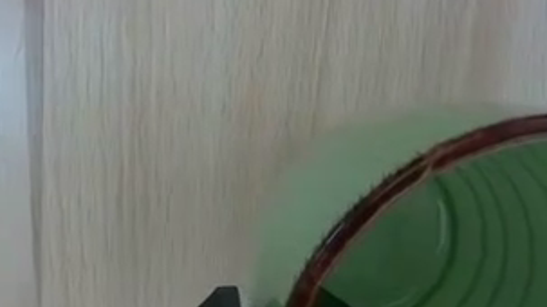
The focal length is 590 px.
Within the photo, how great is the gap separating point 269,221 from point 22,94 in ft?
0.357

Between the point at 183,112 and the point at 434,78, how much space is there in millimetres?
81

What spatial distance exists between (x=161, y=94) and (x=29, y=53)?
7.0cm

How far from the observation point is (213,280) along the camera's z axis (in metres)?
0.194

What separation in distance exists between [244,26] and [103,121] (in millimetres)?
53

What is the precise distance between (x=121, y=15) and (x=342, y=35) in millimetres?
69

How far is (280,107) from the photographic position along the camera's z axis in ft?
0.626

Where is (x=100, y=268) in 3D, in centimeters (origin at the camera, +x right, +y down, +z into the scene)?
(-5.8, 3.8, 18.6)

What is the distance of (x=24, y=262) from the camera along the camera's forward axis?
22.7cm

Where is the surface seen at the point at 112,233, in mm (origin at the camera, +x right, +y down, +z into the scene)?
(-53, 26, 186)

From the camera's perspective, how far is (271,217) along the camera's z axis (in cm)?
19.4

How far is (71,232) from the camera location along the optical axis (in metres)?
0.183

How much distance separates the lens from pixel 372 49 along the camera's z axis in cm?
19.3

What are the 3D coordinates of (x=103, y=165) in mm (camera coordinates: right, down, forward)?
(-55, 4, 183)

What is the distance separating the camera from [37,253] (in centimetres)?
22.7

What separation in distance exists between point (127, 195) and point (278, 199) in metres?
0.050

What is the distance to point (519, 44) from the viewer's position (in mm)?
201

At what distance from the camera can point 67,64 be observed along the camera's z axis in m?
0.178
